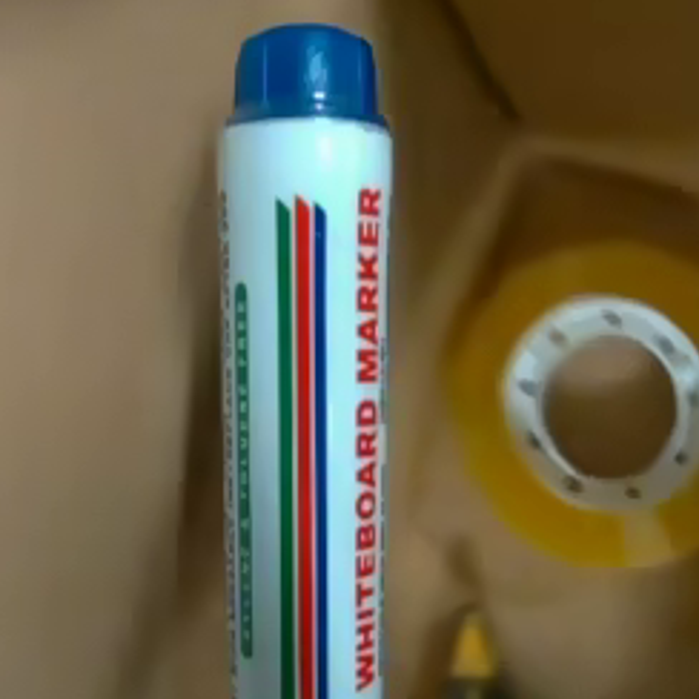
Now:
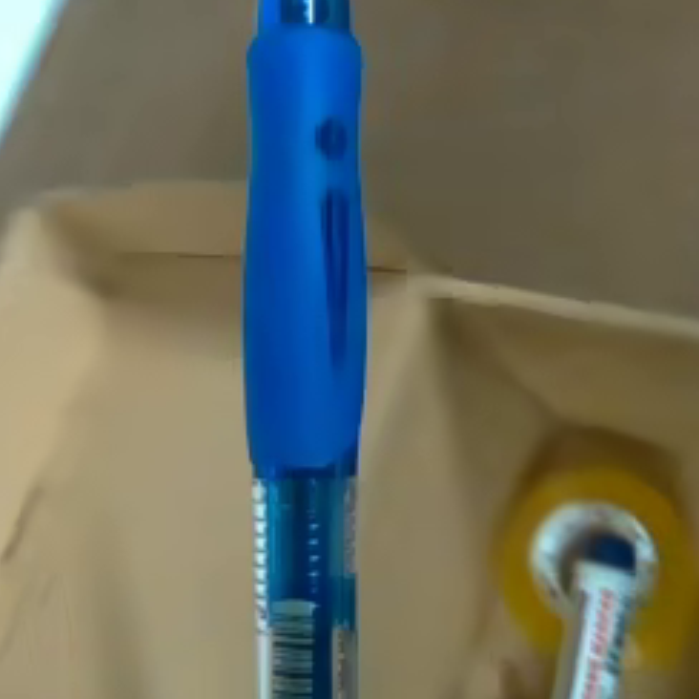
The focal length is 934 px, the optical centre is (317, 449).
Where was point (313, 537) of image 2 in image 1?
moved
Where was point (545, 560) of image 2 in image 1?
[524, 392]
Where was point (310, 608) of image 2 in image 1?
moved
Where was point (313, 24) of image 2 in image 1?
moved
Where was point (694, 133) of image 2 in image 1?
out of view
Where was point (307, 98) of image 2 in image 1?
moved
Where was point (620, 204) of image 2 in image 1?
out of view
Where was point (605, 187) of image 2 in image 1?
out of view
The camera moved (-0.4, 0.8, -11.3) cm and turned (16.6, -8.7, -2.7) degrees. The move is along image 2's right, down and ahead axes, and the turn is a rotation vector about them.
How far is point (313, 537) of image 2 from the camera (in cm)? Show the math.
Same point in image 1: it moved, so can't triangulate
Estimated depth: about 8.3 cm
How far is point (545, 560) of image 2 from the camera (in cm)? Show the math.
Same point in image 1: (524, 392)
Lens distortion: small
Without the rotation = (524, 392) rotated by (-16.6, 8.7, 2.7) degrees = (684, 685)
Shift in x = 684 - 545 = 139 px
Pixels from centre = 684 - 317 = 367 px
Depth = (focal length * move right - pixels from centre * move ahead) / shift = (934 * (-0.4) - 367 * (-11.3)) / 139 = (-373.6 - (-4147.1)) / 139 = 3773.5 / 139 = 27.1 cm
